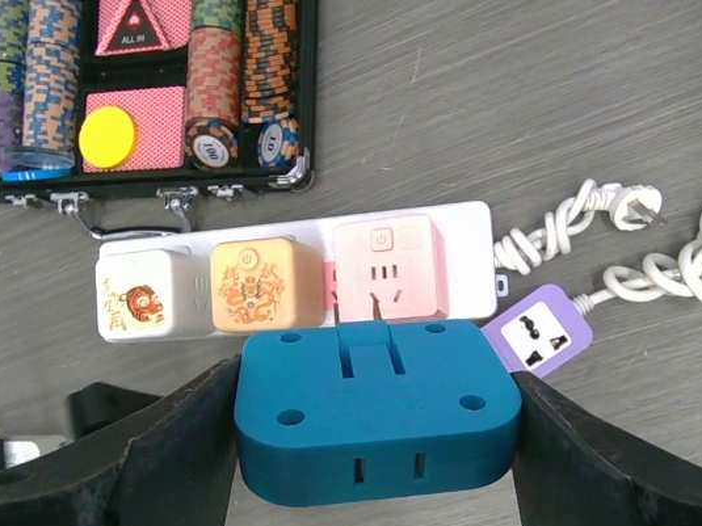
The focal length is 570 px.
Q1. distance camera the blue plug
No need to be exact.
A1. The range from the camera to the blue plug is 0.13 meters.

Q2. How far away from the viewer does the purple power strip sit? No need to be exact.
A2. The purple power strip is at a depth of 0.37 meters.

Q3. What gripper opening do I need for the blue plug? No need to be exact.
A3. Edge to edge, the blue plug spans 0.06 meters.

